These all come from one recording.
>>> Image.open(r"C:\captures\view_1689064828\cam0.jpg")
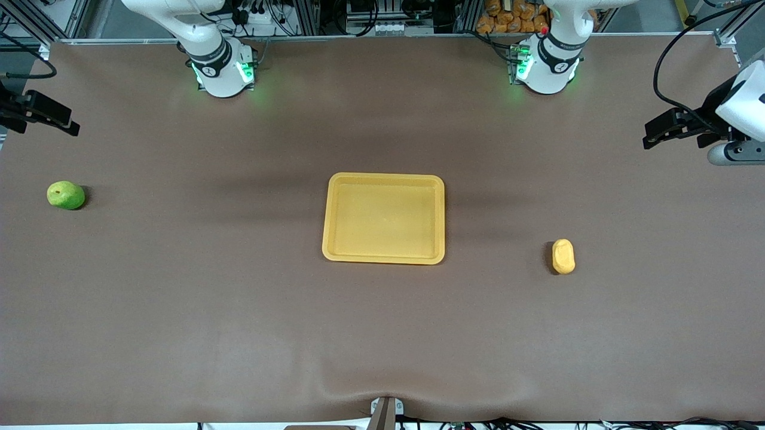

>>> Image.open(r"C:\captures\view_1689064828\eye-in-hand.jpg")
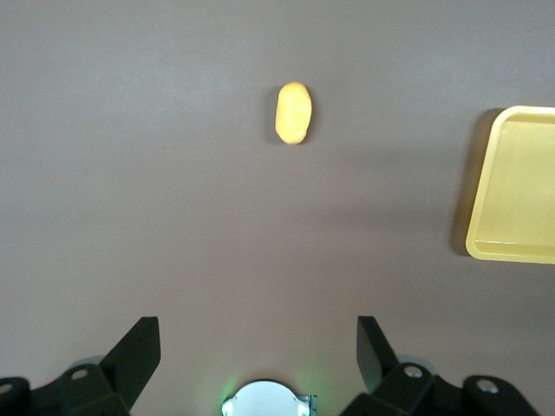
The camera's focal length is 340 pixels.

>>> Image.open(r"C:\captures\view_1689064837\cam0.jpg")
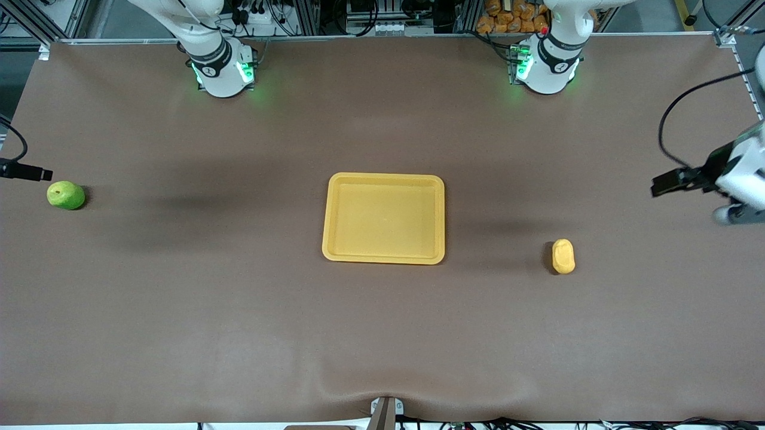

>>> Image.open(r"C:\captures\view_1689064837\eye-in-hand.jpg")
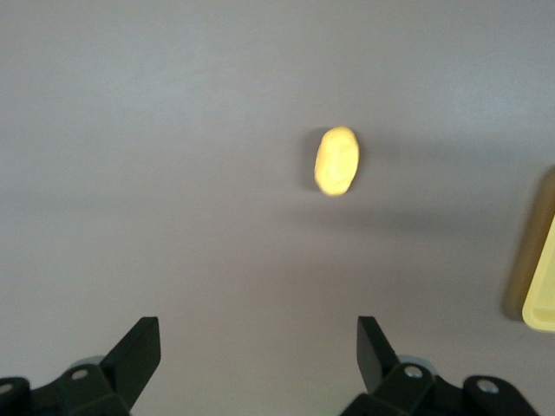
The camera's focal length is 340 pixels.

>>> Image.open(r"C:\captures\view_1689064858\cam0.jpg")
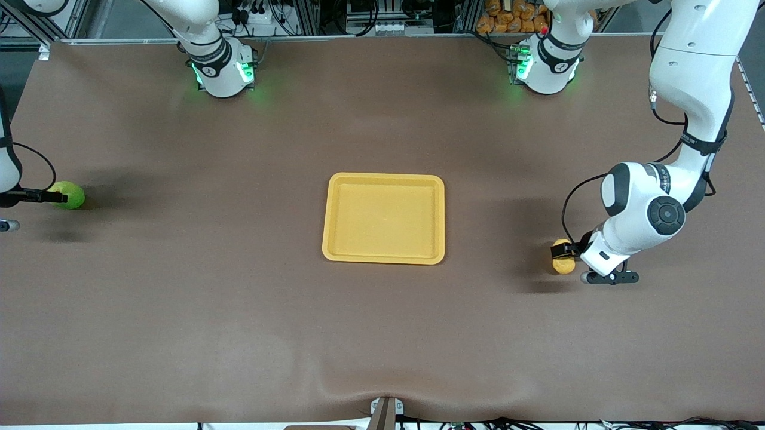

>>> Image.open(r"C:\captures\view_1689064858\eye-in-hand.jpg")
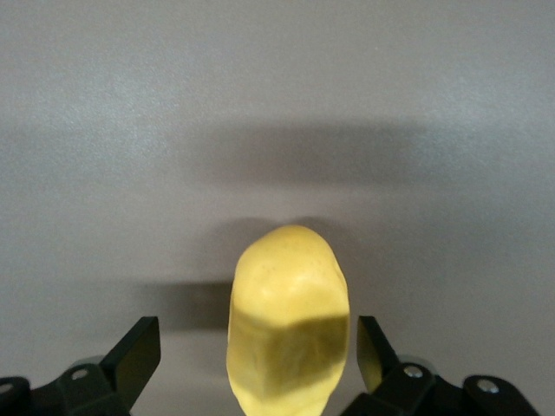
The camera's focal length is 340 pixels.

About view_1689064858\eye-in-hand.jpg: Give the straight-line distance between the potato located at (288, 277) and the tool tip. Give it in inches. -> 2.4 in
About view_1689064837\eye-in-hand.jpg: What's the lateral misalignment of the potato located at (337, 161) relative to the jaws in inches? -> right 3.3 in
